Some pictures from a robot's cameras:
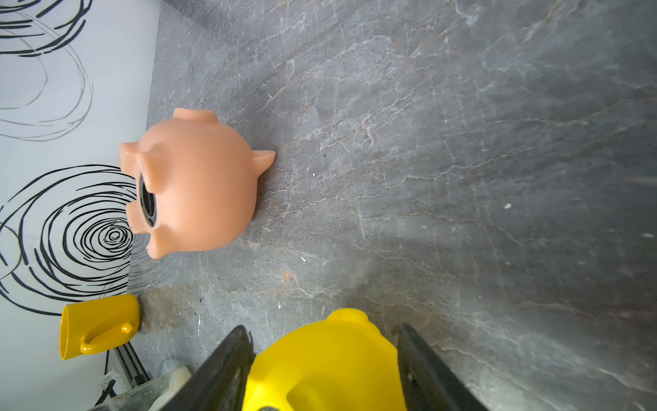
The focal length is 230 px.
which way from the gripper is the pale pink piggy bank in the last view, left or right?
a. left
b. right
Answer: a.
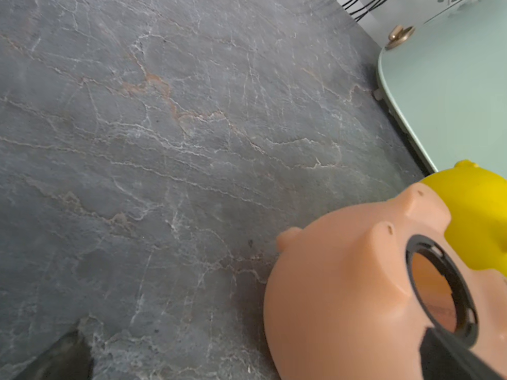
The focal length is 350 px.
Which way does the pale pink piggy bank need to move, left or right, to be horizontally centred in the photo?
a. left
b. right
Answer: a.
